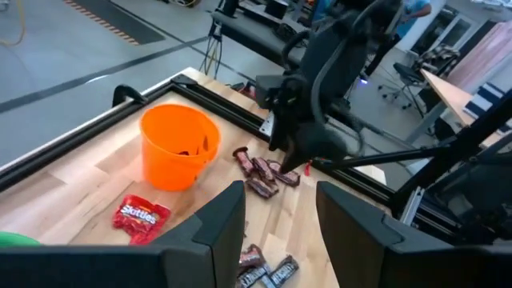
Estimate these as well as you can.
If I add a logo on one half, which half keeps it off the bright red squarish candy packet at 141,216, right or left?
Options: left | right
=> right
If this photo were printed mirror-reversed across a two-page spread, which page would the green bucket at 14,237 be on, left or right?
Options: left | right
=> right
